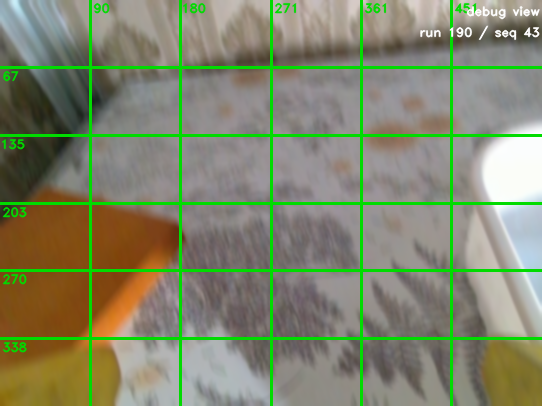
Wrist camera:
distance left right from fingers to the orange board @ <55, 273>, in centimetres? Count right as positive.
-13.6
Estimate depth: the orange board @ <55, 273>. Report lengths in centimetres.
20.4
